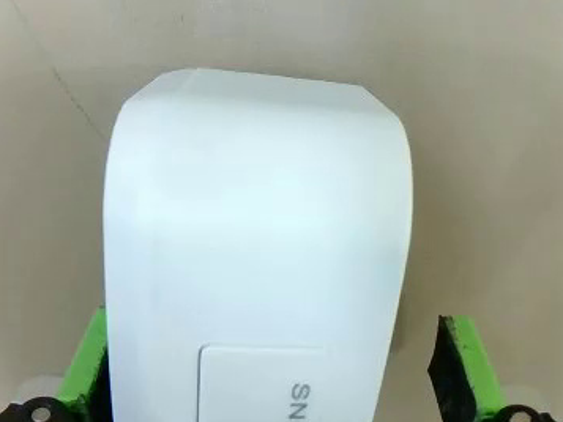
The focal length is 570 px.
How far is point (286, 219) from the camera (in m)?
0.082
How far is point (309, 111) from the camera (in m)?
0.090
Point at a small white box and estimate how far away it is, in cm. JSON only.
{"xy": [256, 235], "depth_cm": 8.2}
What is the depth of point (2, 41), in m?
0.154
